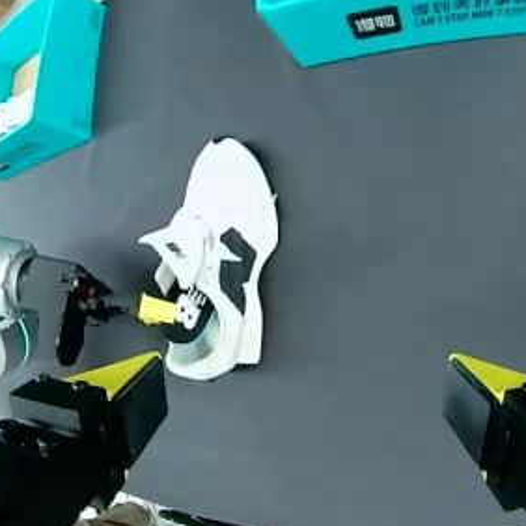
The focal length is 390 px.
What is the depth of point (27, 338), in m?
0.398
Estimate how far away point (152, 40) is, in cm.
58.4
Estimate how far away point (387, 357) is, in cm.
42.9
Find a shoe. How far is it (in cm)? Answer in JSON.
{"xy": [217, 243], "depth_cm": 42.0}
